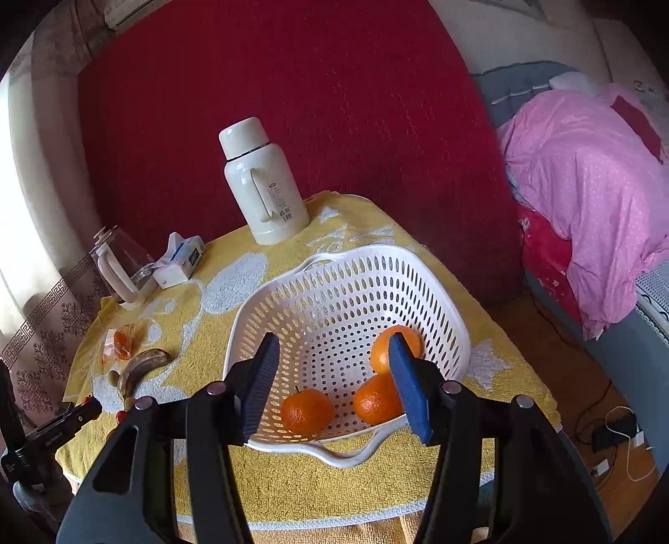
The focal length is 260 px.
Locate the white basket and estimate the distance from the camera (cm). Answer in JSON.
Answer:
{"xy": [443, 309], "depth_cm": 16.1}

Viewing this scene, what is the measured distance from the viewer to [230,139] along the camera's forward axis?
39.1 cm

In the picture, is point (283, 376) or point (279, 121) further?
point (279, 121)

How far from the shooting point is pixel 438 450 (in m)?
0.137

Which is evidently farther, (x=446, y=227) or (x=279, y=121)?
(x=446, y=227)

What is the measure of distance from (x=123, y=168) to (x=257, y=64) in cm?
70.1

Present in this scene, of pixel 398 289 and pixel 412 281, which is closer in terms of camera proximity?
pixel 412 281

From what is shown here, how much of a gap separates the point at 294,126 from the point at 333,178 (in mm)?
238

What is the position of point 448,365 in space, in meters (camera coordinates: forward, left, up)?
(0.148, -0.077, -0.059)

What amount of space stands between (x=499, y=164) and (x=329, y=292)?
1.020 meters

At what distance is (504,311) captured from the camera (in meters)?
0.954

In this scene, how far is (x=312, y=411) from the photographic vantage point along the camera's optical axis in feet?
0.539

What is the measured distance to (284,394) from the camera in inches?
8.05

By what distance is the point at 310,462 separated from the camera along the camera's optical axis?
158mm

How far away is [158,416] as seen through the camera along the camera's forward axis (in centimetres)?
6.1

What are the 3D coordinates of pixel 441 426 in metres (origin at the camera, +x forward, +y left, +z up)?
(0.065, -0.035, -0.047)

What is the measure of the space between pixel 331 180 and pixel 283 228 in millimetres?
453

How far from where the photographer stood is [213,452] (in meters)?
0.048
